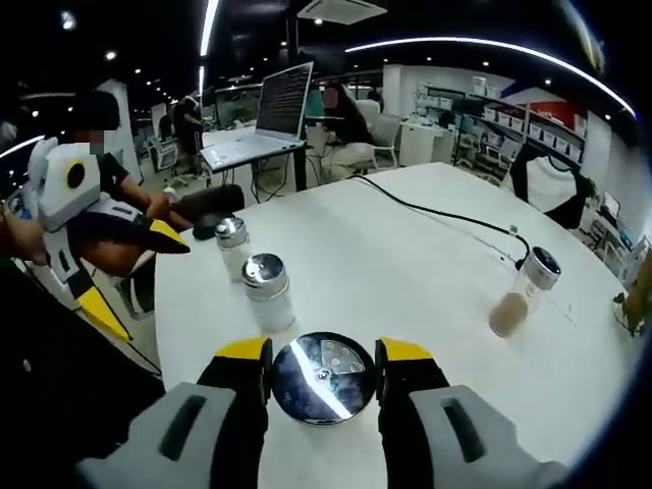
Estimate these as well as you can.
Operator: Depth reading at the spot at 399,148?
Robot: 2.99 m
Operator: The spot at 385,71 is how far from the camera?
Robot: 4.09 m
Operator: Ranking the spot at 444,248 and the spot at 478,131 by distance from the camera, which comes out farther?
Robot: The spot at 478,131
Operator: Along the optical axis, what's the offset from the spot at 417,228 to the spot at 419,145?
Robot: 2.40 m
